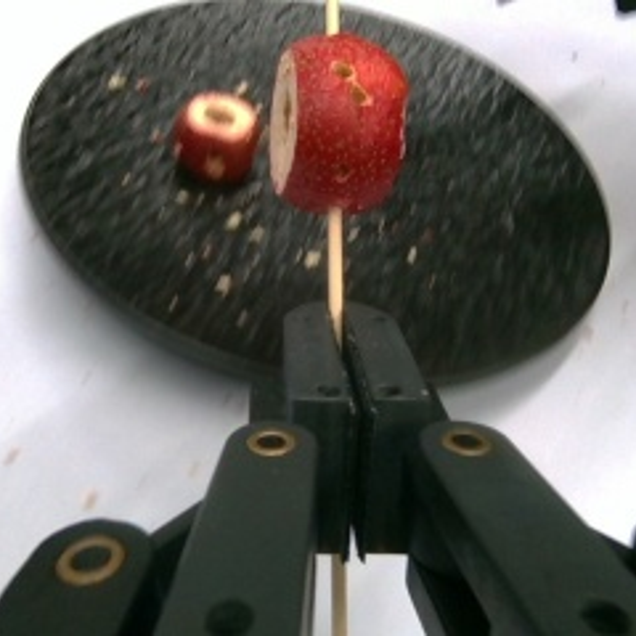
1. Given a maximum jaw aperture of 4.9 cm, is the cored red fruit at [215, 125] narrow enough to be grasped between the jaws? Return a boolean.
true
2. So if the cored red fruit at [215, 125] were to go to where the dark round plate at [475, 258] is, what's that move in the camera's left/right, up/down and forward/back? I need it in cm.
8.9 cm right / 4.4 cm down / 0.6 cm forward
